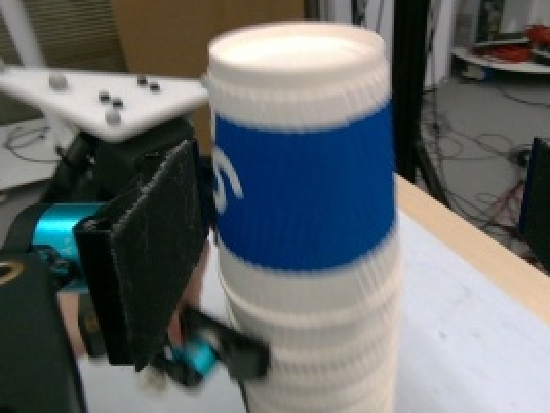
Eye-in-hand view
Taking depth into account, the blue-banded cup @ (304, 192) and the spot at (411, 44) are 1.247 m apart.
The blue-banded cup @ (304, 192) is at a depth of 0.136 m.
The vector from the spot at (35, 311) to the spot at (462, 358) has a length of 0.401 m.
Measured from the camera, the spot at (462, 358) is 0.388 m away.
The vector from the spot at (83, 165) to the spot at (310, 348) has a length of 0.163 m.
The segment joining the spot at (483, 126) and the spot at (159, 360) has a length of 2.242 m.
Along the optical axis, the spot at (83, 165) is offset behind the spot at (310, 348) by 0.085 m.
